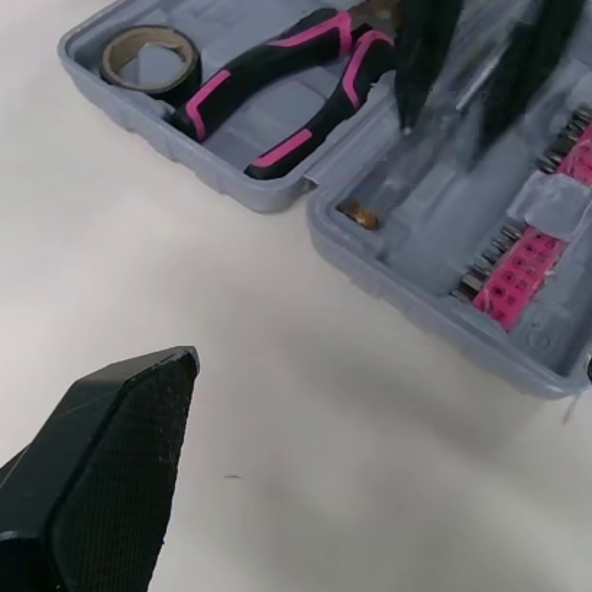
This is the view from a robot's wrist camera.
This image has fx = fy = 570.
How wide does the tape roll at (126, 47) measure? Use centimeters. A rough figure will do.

4

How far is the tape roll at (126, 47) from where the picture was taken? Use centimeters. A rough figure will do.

25

